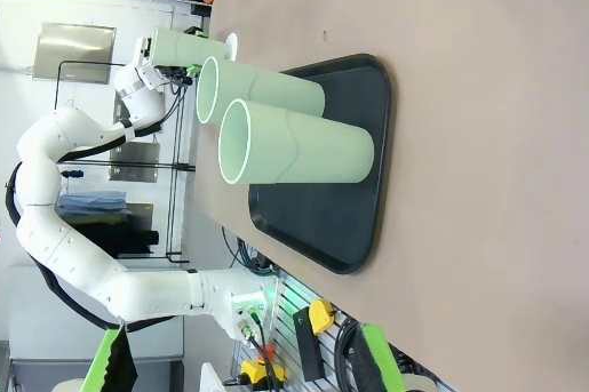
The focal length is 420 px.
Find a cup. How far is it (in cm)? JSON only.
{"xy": [225, 81], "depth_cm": 47.1}
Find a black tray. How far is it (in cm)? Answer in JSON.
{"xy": [325, 221], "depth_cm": 53.6}
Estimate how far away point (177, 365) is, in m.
4.964
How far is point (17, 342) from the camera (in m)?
4.073
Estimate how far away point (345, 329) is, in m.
0.695
